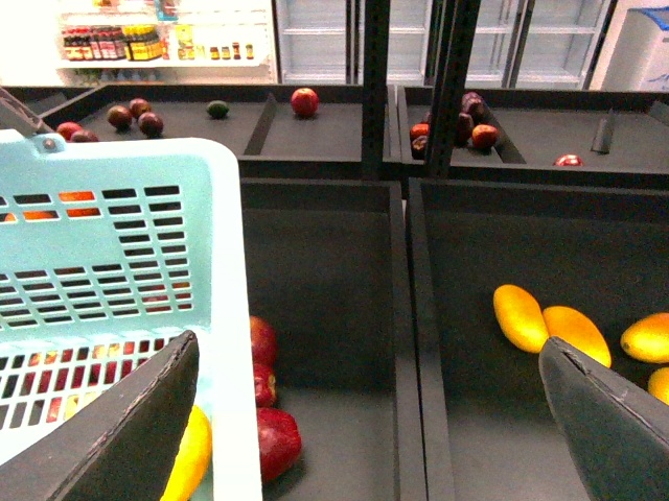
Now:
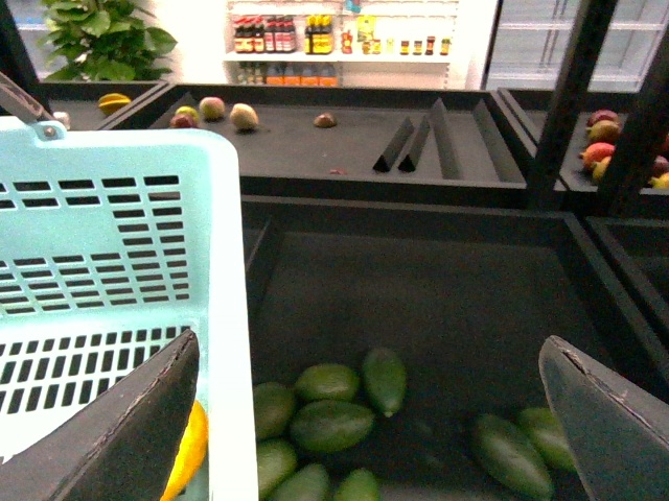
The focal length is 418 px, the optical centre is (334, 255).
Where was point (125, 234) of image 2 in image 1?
[127, 245]
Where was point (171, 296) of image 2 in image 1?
[174, 306]
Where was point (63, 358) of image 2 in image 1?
[65, 370]
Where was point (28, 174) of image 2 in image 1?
[28, 187]
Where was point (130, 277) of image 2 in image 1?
[131, 287]
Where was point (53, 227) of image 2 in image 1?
[54, 239]
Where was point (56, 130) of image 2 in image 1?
[56, 143]
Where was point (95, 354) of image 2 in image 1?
[98, 366]
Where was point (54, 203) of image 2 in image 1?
[55, 215]
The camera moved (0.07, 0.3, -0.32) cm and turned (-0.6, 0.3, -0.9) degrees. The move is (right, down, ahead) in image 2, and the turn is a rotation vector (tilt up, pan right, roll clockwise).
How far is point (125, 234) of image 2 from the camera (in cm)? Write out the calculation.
Same point in image 1: (127, 245)
Lens distortion: small
Without the rotation = (127, 245) rotated by (0.6, -0.3, 0.9) degrees = (124, 237)
Disparity in y = 237 - 234 = 3 px, too small to triangulate
Depth by eye ≈ 34.5 cm
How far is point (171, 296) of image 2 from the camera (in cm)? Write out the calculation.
Same point in image 1: (174, 306)
Lens distortion: small
Without the rotation = (174, 306) rotated by (0.6, -0.3, 0.9) degrees = (171, 299)
Disparity in y = 299 - 296 = 3 px, too small to triangulate
Depth by eye ≈ 40.2 cm
